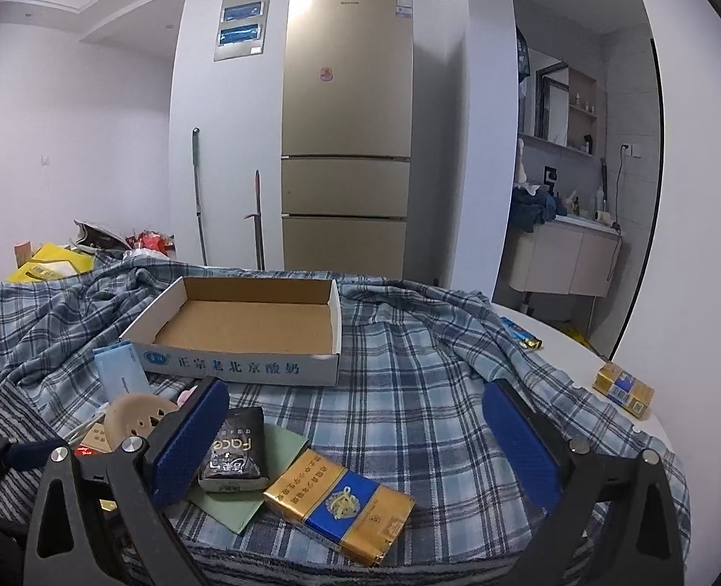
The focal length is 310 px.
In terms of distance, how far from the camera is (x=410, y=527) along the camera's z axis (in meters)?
0.157

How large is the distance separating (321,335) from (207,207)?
5.589 feet

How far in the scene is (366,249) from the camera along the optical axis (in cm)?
127.5

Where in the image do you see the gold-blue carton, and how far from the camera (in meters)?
(338, 498), 0.160 meters

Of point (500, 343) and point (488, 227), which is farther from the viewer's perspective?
point (488, 227)

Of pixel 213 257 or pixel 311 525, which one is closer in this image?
pixel 311 525

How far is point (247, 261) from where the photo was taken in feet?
5.997

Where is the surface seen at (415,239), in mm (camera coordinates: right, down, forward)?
(319, -308, 1740)

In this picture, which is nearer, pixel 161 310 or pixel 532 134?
pixel 161 310

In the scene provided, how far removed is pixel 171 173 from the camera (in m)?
1.594

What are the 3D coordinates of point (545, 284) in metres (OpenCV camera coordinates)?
(0.975, -0.043, 1.394)

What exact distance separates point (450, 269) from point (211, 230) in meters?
1.440

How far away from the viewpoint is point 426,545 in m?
0.143

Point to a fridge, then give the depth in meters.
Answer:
(348, 159), 1.124 meters

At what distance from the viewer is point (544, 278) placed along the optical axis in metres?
1.373

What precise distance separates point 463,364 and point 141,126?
3632mm

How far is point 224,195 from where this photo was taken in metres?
1.662

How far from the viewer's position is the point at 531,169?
149.1 cm

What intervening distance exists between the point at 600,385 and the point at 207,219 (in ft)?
6.564
